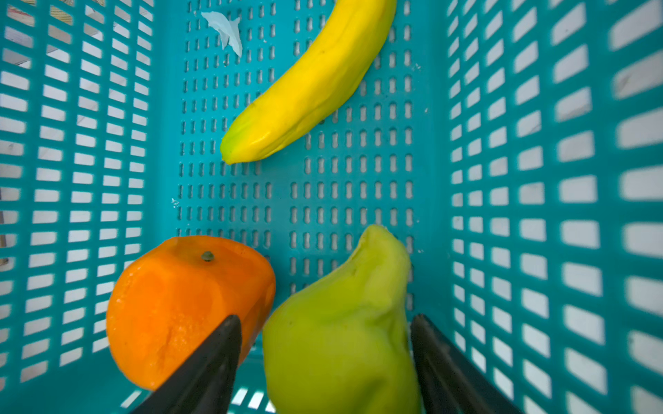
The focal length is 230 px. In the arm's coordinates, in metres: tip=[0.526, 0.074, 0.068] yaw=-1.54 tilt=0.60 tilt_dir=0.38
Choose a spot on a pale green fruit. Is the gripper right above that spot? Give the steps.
Pale green fruit: at (341, 323)
Going straight down, the gripper lands at: (320, 328)
Error right in the image ~ 0.011 m
Error up in the image ~ 0.010 m
Image right, in the arm's axes = (cos(yaw), sin(yaw)) = (cos(-1.54), sin(-1.54)) = (0.031, -1.000)
Image up, in the arm's axes = (-sin(yaw), cos(yaw)) = (1.000, 0.031)
Move = error right * image right + error up * image up = 0.011 * (0.031, -1.000) + 0.010 * (1.000, 0.031) = (0.010, -0.011) m
New position = tip + move = (0.526, 0.074) + (0.010, -0.011) = (0.536, 0.063) m
Distance to move = sqrt(0.010**2 + (-0.011)**2) = 0.015 m
Lined up (within 0.02 m)? 0.015 < 0.02, so yes
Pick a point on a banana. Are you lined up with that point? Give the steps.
Banana: at (308, 90)
Going straight down, the gripper lands at: (320, 328)
Error right in the image ~ -0.011 m
Error up in the image ~ 0.106 m
Image right, in the arm's axes = (cos(yaw), sin(yaw)) = (cos(-1.54), sin(-1.54)) = (0.031, -1.000)
Image up, in the arm's axes = (-sin(yaw), cos(yaw)) = (1.000, 0.031)
Move = error right * image right + error up * image up = -0.011 * (0.031, -1.000) + 0.106 * (1.000, 0.031) = (0.106, 0.014) m
New position = tip + move = (0.526, 0.074) + (0.106, 0.014) = (0.632, 0.088) m
Distance to move = sqrt(0.106**2 + 0.014**2) = 0.107 m
Lined up (within 0.02 m)? 0.107 >= 0.02, so no
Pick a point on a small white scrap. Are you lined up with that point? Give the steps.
Small white scrap: at (226, 28)
Going straight down, the gripper lands at: (320, 328)
Error right in the image ~ -0.077 m
Error up in the image ~ 0.167 m
Image right, in the arm's axes = (cos(yaw), sin(yaw)) = (cos(-1.54), sin(-1.54)) = (0.031, -1.000)
Image up, in the arm's axes = (-sin(yaw), cos(yaw)) = (1.000, 0.031)
Move = error right * image right + error up * image up = -0.077 * (0.031, -1.000) + 0.167 * (1.000, 0.031) = (0.165, 0.082) m
New position = tip + move = (0.526, 0.074) + (0.165, 0.082) = (0.691, 0.156) m
Distance to move = sqrt(0.165**2 + 0.082**2) = 0.184 m
Lined up (within 0.02 m)? 0.184 >= 0.02, so no
